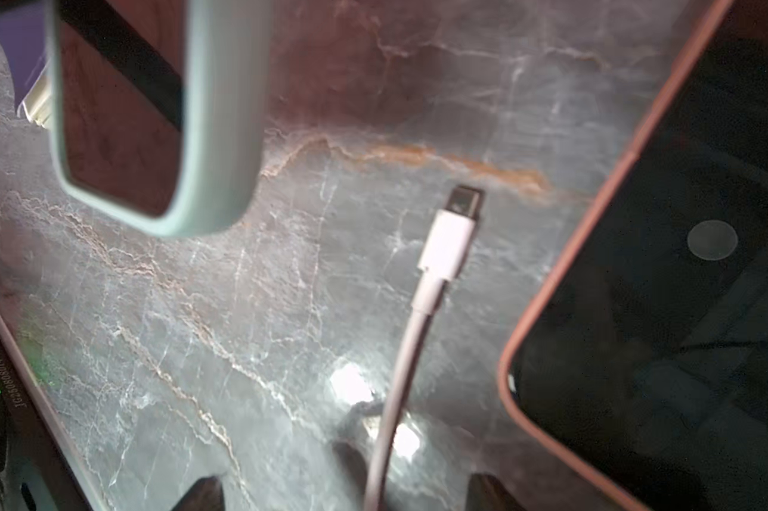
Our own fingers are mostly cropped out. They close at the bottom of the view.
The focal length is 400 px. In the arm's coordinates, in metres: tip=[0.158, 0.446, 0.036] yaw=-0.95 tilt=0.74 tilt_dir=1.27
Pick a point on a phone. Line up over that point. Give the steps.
Phone: pixel (710, 360)
Spot straight below the gripper: (381, 469)
Error right in the picture ≈ 0.073 m
Error up in the picture ≈ 0.034 m
Picture right, in the arm's axes = (cos(yaw), sin(yaw)) = (cos(-0.95), sin(-0.95)) = (0.582, -0.813)
Picture up, in the arm's axes = (-sin(yaw), cos(yaw)) = (0.813, 0.582)
Move = error right × picture right + error up × picture up = 0.073 × (0.582, -0.813) + 0.034 × (0.813, 0.582) = (0.070, -0.040) m
Target = tip + move = (0.158, 0.446) + (0.070, -0.040) = (0.228, 0.406) m
Distance to move = √(0.070² + (-0.040)²) = 0.081 m
Lined up before the move (within 0.02 m)? 0.081 ≥ 0.02, so no
